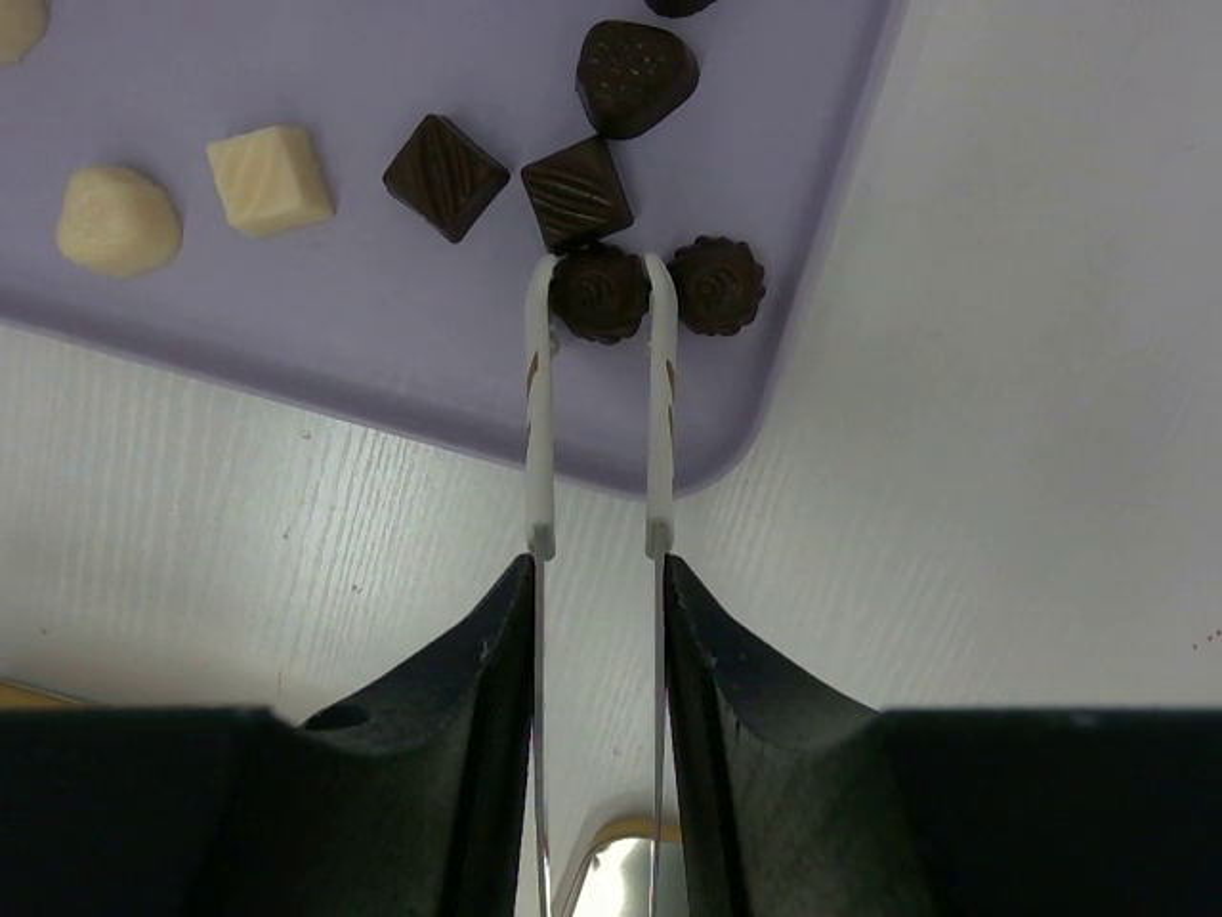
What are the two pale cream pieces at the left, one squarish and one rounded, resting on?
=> They are resting on a light purple tray.
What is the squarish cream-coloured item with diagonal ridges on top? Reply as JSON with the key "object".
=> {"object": "white chocolate"}
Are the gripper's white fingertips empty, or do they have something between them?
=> Something is between them
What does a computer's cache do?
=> It keeps recently or often used data close at hand so it can be reached faster.
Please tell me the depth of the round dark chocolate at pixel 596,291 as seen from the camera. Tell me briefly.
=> Maybe 8.1 inches.
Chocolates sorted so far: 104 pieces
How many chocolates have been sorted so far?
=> 104 pieces
